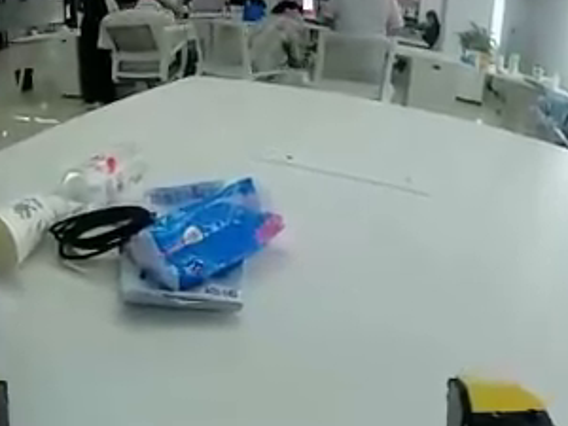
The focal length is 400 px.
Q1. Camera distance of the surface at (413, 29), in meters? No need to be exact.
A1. Close to 5.49 meters.

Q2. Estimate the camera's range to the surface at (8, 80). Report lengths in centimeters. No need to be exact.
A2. Maybe 442 centimeters.

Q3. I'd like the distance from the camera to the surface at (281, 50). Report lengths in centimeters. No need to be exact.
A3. Its depth is about 258 centimeters.

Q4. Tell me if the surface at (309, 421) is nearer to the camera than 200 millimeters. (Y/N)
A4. N

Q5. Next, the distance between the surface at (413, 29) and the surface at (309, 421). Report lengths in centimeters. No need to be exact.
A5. The distance is about 636 centimeters.

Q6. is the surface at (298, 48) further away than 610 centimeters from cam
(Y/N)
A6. N

